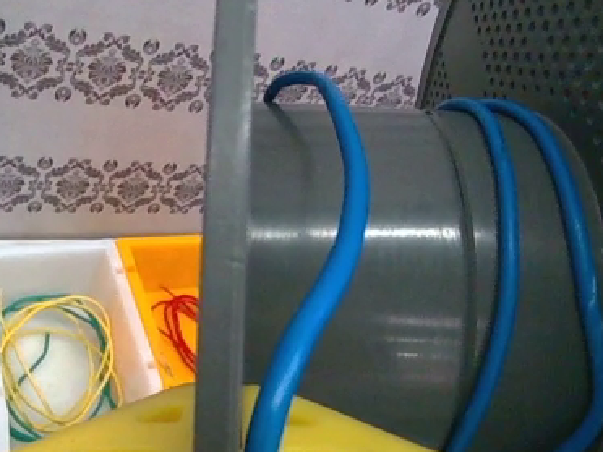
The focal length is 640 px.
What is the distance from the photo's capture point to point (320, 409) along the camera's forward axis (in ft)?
0.274

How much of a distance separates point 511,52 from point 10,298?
1.574 feet

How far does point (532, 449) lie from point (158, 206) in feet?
1.813

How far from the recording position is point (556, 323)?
11.9 cm

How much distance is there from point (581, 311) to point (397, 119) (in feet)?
0.161

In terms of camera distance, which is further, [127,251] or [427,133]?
[127,251]

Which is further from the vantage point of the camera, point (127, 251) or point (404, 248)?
point (127, 251)

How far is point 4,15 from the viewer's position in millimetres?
419

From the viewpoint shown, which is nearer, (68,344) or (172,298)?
(68,344)

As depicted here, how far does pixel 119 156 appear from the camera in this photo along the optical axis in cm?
56.8

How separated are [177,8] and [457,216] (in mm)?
410

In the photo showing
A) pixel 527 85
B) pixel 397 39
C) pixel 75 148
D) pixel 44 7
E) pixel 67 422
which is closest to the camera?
pixel 527 85

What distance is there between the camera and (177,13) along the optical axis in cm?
47.7

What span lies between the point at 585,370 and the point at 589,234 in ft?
0.078

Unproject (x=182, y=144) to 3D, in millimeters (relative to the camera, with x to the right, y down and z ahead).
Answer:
(-112, -76, 590)

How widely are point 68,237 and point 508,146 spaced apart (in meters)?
0.565

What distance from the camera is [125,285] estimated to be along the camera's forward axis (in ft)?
1.698

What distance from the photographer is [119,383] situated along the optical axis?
51.7cm

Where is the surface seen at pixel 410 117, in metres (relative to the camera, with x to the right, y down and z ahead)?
(0.022, -0.023, 0.134)

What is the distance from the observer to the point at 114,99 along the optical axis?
51.6 cm

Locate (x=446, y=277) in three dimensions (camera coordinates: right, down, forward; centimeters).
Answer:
(2.5, 0.9, 11.8)

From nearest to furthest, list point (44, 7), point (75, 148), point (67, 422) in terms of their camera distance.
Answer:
1. point (44, 7)
2. point (67, 422)
3. point (75, 148)

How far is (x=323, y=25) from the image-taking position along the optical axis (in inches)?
21.50
